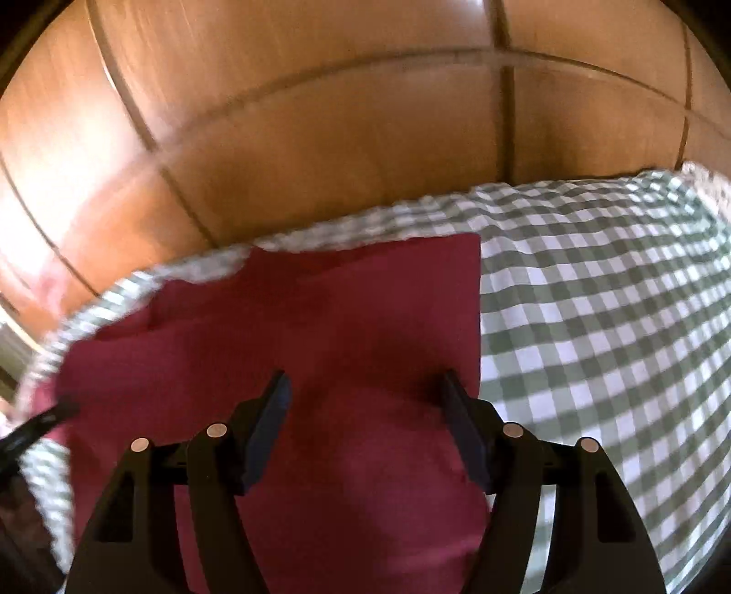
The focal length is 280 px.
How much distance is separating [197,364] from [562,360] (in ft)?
0.81

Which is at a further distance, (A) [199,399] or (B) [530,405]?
(A) [199,399]

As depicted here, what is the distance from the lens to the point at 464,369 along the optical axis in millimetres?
140

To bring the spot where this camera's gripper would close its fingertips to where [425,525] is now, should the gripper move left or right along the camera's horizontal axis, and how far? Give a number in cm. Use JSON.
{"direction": "right", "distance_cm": 2.6}

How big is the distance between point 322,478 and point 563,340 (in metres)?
0.17

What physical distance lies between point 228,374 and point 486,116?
0.33 m

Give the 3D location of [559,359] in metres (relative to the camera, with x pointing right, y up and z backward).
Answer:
(0.122, -0.034, -0.144)

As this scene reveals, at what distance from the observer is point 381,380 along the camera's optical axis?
0.468 ft

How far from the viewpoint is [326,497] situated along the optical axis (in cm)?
11.2

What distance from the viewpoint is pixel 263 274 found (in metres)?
0.23

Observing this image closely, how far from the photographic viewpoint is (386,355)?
14.9 cm

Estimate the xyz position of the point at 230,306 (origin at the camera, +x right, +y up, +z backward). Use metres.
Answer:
(-0.105, -0.001, -0.203)

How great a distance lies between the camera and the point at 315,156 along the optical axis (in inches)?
10.61

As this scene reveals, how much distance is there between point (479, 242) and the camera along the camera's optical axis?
176 mm

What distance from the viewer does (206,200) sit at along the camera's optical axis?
0.983 feet

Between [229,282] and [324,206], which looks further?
[324,206]

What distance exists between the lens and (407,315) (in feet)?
0.52

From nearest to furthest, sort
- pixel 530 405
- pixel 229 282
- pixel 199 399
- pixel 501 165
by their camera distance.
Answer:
1. pixel 530 405
2. pixel 199 399
3. pixel 229 282
4. pixel 501 165

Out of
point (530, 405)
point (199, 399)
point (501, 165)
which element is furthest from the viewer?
point (501, 165)

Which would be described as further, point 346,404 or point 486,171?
point 486,171

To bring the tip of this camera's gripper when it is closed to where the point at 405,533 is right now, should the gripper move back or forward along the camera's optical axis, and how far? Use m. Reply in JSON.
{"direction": "back", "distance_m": 0.032}

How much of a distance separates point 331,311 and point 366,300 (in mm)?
23

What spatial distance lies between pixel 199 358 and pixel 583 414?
255 mm

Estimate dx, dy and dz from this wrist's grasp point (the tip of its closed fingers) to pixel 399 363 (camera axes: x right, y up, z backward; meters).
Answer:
(0.017, 0.006, -0.017)

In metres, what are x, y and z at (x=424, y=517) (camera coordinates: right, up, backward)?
(0.027, -0.097, -0.101)

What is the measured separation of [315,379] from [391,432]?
0.05 meters

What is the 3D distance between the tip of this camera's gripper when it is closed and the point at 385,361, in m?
0.02
